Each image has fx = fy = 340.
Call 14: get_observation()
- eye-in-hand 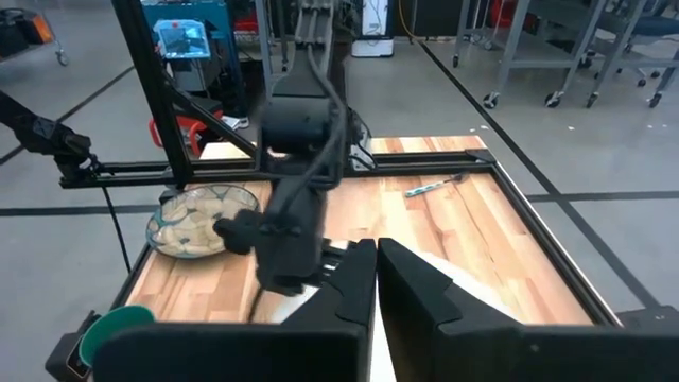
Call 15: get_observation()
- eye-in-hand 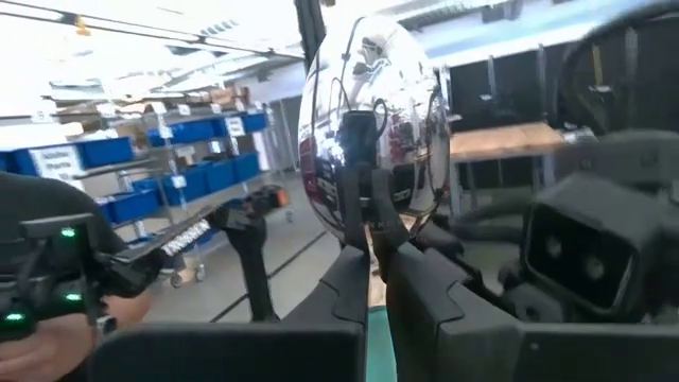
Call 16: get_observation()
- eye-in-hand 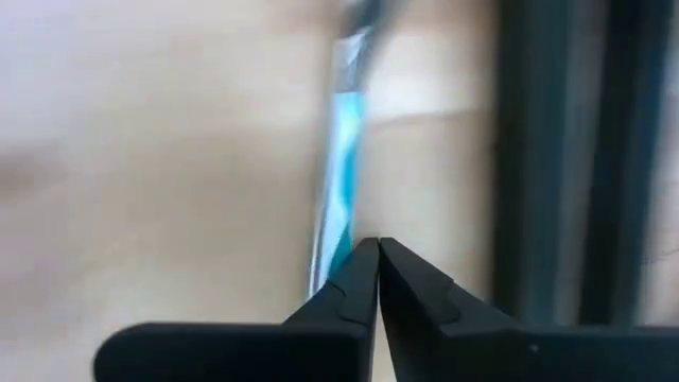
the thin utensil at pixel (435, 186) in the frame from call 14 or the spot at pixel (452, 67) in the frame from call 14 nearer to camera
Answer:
The thin utensil at pixel (435, 186) in the frame from call 14
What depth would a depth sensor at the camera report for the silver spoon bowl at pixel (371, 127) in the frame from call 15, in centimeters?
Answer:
9 cm
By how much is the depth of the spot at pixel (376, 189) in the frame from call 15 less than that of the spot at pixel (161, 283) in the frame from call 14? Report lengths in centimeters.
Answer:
49 cm
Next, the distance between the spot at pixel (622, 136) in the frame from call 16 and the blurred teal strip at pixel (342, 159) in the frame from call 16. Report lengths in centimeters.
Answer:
12 cm
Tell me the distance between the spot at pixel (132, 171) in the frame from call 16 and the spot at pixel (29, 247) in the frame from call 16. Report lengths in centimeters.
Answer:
3 cm
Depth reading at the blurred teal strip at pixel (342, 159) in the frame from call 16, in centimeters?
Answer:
10 cm
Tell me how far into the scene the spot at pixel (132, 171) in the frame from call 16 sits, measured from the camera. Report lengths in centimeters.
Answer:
8 cm
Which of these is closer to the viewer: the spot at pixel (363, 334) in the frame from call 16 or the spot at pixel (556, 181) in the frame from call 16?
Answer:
The spot at pixel (363, 334) in the frame from call 16
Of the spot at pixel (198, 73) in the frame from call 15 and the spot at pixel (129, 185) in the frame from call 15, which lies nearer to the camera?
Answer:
The spot at pixel (129, 185) in the frame from call 15
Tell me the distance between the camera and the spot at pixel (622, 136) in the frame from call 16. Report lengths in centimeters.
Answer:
13 cm
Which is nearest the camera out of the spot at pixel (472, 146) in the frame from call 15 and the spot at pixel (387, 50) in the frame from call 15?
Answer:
The spot at pixel (387, 50) in the frame from call 15
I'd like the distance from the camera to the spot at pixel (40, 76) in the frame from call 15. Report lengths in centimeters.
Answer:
328 cm
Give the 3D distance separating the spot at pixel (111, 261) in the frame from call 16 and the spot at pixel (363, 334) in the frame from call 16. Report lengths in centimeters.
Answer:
8 cm
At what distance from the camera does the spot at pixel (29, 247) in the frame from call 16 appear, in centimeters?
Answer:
8 cm
